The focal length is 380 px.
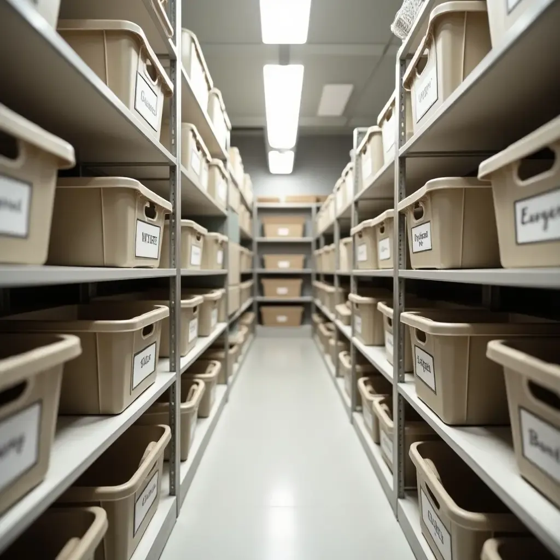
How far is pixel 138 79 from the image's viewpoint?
1067 mm

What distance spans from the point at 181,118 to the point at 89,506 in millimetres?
1784

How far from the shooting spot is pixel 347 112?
181 inches

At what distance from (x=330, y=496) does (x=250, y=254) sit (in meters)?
3.41

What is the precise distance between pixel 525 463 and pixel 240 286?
10.4ft

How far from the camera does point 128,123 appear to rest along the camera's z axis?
3.36ft

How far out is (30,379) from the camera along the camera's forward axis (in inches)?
24.4

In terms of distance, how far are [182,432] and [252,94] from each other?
12.0 feet

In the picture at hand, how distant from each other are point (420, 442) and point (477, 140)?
40.7 inches

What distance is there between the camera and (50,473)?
2.30 feet

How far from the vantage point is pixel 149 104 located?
1183mm

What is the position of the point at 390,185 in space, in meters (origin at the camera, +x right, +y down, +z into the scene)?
(0.57, -0.49, 1.92)

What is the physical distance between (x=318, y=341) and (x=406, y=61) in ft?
11.3

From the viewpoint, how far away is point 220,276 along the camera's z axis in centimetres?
281

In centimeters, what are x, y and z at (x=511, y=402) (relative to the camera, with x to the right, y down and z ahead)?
(47, 25, 76)

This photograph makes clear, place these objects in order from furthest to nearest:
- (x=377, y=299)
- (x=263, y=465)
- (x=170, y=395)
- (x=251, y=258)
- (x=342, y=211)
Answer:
1. (x=251, y=258)
2. (x=342, y=211)
3. (x=377, y=299)
4. (x=263, y=465)
5. (x=170, y=395)

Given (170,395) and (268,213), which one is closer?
(170,395)

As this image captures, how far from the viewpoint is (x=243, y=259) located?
403cm

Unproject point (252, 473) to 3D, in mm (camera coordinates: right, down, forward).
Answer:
(-122, 871, 1690)

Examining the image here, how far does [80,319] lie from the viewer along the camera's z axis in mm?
1499

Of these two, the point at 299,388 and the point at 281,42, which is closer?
the point at 281,42

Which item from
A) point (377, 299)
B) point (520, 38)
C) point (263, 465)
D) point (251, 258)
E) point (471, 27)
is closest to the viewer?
point (520, 38)

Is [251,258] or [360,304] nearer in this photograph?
[360,304]
